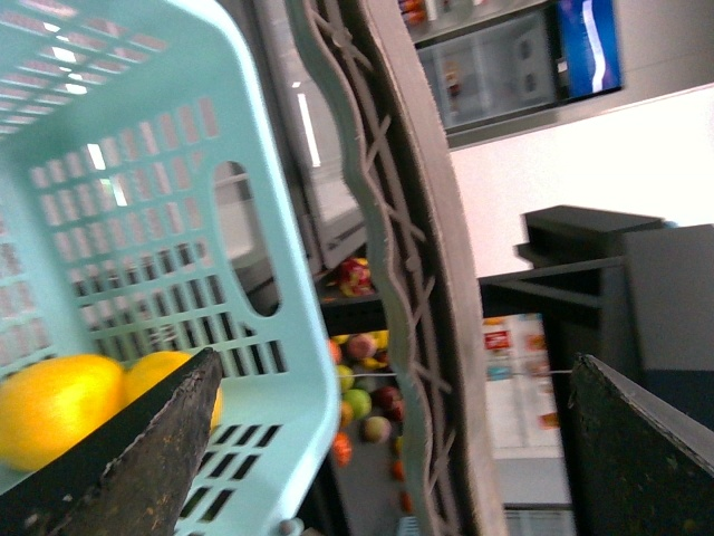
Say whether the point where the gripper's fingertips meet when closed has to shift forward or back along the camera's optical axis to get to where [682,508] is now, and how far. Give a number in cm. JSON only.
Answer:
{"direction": "back", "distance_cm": 3.0}

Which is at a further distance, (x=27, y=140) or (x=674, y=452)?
(x=27, y=140)

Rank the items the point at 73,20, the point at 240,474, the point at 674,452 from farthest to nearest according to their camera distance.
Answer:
1. the point at 240,474
2. the point at 73,20
3. the point at 674,452

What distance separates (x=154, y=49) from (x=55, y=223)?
0.15 metres

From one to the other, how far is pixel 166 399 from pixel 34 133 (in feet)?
0.93

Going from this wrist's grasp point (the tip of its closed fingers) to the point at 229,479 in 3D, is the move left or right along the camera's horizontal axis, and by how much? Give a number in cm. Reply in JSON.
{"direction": "left", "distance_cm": 8.1}

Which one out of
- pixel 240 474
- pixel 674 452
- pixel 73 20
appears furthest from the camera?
pixel 240 474

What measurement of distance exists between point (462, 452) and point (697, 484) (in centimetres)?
4.0

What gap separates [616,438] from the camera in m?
0.09

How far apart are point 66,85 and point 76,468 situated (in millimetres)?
252

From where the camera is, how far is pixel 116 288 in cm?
31.6

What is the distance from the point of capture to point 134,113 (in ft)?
0.91

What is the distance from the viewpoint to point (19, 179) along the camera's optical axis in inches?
11.77

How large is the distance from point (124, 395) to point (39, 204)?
5.74 inches

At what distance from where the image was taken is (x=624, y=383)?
0.09 meters

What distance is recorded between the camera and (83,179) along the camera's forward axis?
0.30 m

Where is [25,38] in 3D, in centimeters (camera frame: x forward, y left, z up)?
(19.4, 14.6, 10.3)

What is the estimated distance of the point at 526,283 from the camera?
666mm

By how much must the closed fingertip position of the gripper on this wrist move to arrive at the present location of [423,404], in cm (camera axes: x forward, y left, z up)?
(-1.3, -0.5, -0.5)

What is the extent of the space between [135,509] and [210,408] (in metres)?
0.03

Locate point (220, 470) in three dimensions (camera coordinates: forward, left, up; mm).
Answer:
(262, 80, -118)

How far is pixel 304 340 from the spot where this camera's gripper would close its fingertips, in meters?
0.21

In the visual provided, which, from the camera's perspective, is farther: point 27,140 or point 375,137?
point 27,140

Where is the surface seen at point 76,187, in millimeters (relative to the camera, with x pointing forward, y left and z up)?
(302, 191, 58)

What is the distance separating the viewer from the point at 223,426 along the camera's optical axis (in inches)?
12.09

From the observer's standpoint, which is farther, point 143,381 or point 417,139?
point 143,381

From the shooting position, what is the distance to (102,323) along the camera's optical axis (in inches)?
12.71
